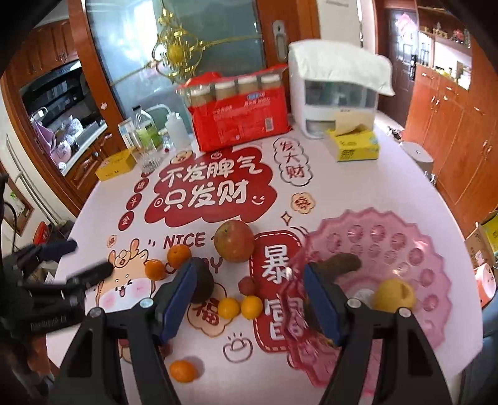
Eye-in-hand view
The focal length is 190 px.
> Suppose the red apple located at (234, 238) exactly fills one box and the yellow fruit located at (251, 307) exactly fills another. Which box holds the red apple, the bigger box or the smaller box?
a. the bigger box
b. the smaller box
a.
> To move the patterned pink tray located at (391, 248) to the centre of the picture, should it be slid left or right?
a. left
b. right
a.
